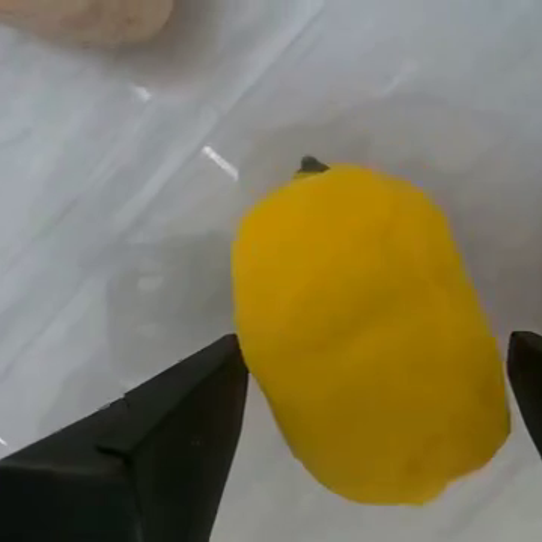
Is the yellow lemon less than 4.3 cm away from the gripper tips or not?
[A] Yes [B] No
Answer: A
